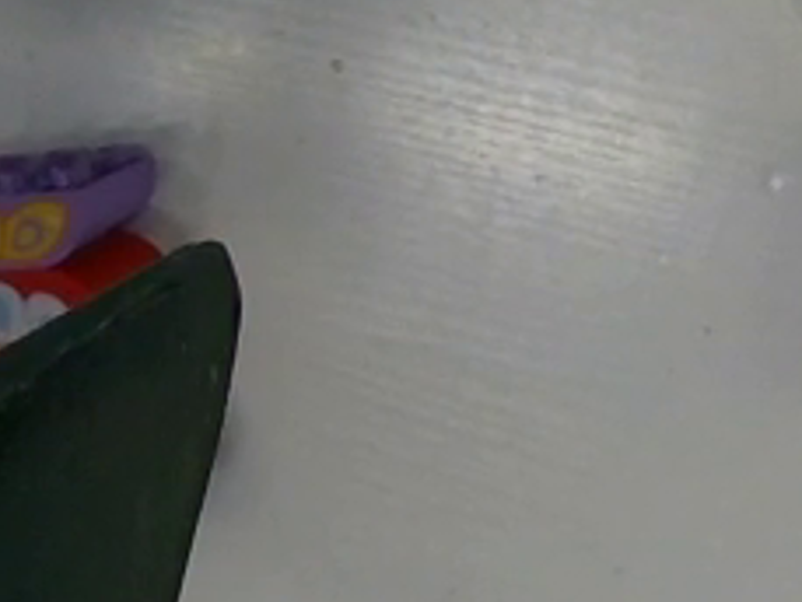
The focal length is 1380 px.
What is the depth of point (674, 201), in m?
0.32
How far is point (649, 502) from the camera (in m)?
0.34
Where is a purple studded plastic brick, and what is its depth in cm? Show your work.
Pixel: (12, 208)
Opposite edges: (14, 154), (24, 266)
Size in pixels = √((24 − 14)² + (266 − 154)²) = 112 px
Actual size ≈ 2.9 cm
Depth = focal length × actual size ÷ size in pixels = 1380 × 2.9 ÷ 112 = 35.7 cm
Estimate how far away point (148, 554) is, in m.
0.12
